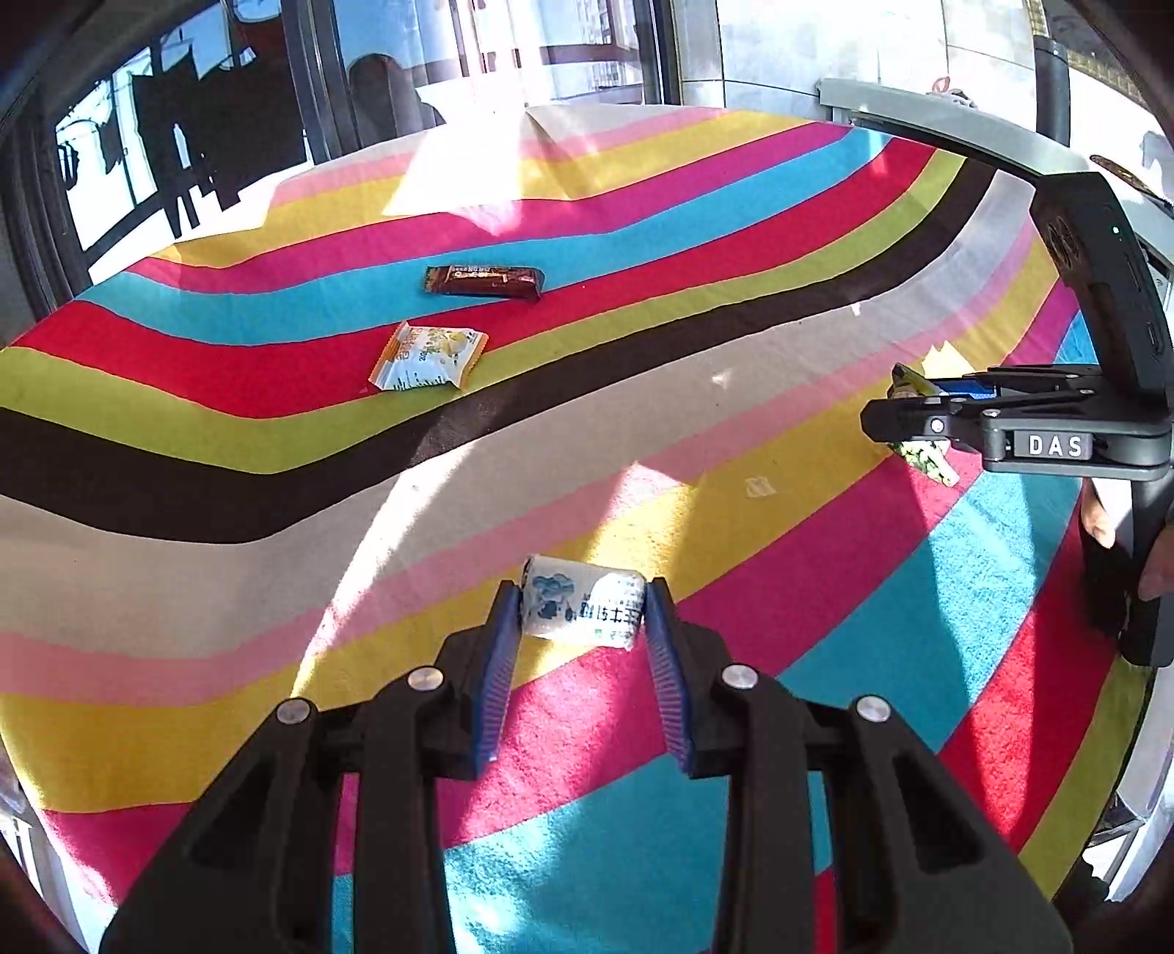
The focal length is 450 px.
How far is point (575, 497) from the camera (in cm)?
19.6
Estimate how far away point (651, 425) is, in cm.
22.4
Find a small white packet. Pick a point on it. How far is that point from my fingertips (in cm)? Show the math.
Where the fingertips would meet: at (583, 601), depth ≈ 13.1 cm
Small white packet: at (584, 611), depth ≈ 11.4 cm
Ahead = object depth − fingertip depth = 11.4 − 13.1 = -1.7 cm
Right of the fingertips ≈ 0.0 cm
Down from the fingertips ≈ -0.2 cm
Total distance = √(ahead² + right² + down²) = √((-1.7)² + 0.0² + (-0.2)²) = 1.7 cm
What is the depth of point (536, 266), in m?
0.368
